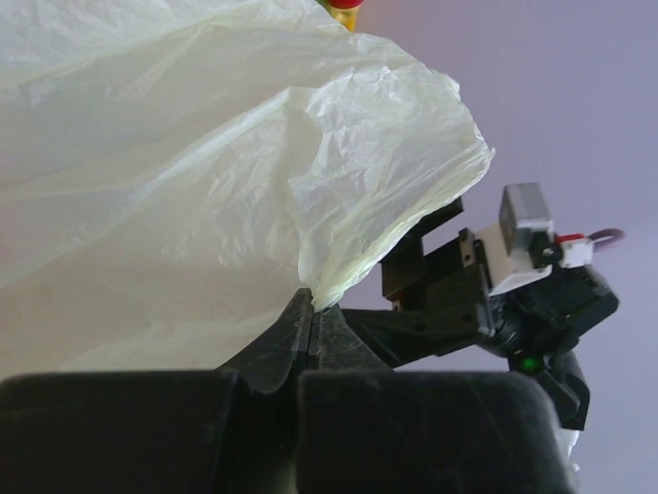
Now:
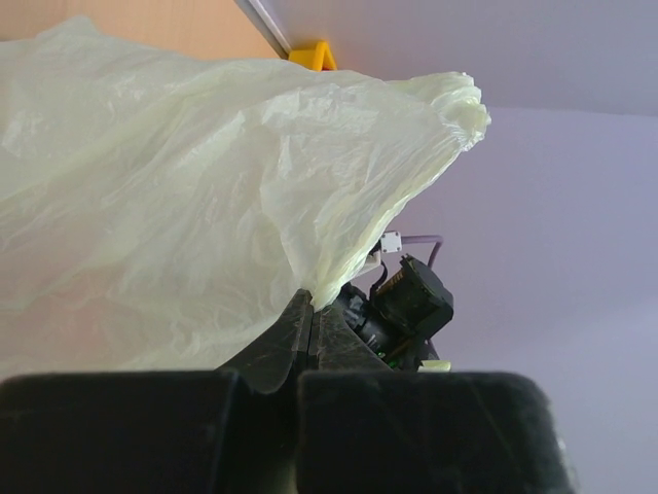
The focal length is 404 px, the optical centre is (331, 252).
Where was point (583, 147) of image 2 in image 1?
out of view
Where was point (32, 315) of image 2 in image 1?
out of view
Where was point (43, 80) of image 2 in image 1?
out of view
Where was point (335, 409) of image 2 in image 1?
on the gripper
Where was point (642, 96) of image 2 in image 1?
out of view
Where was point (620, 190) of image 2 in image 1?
out of view
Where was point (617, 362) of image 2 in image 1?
out of view
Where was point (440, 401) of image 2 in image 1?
on the gripper
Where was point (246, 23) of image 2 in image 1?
out of view
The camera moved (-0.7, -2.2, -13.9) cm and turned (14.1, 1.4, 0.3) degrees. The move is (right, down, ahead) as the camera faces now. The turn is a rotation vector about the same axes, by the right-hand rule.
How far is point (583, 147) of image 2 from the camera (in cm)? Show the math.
Match in image 1: out of view, so can't triangulate
Depth by eye ≈ 73.8 cm
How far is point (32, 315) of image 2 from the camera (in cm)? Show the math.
Match in image 1: out of view, so can't triangulate
Depth by eye ≈ 25.3 cm
